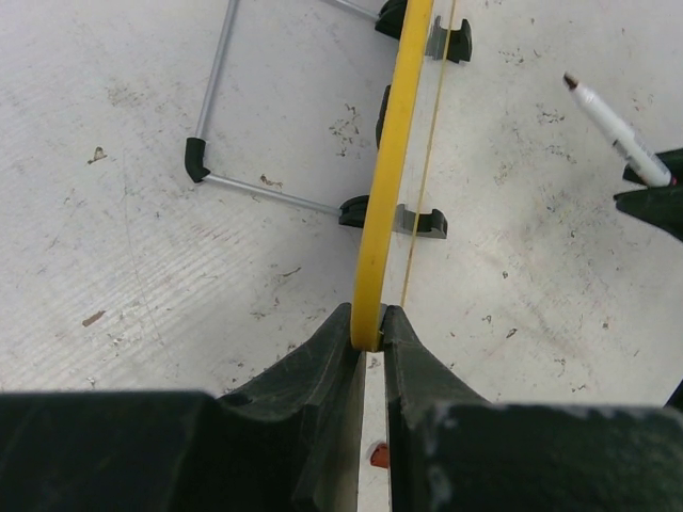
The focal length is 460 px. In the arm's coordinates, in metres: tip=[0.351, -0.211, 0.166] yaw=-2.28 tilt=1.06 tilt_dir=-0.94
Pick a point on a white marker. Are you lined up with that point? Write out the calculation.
White marker: pixel (646, 164)
Where the gripper would land if lowered vertically: (289, 317)
Offset right in the picture ≈ 0.135 m
Offset up in the picture ≈ 0.070 m
Picture right, in the arm's axes = (cos(yaw), sin(yaw)) = (cos(-2.28), sin(-2.28)) = (-0.651, -0.759)
Picture up, in the arm's axes = (-sin(yaw), cos(yaw)) = (0.759, -0.651)
Move = offset right × picture right + offset up × picture up = 0.135 × (-0.651, -0.759) + 0.070 × (0.759, -0.651) = (-0.035, -0.148) m
New position = tip + move = (0.351, -0.211) + (-0.035, -0.148) = (0.316, -0.359) m
Length of the move = √((-0.035)² + (-0.148)²) = 0.152 m
Lined up (within 0.02 m)? 0.152 ≥ 0.02, so no
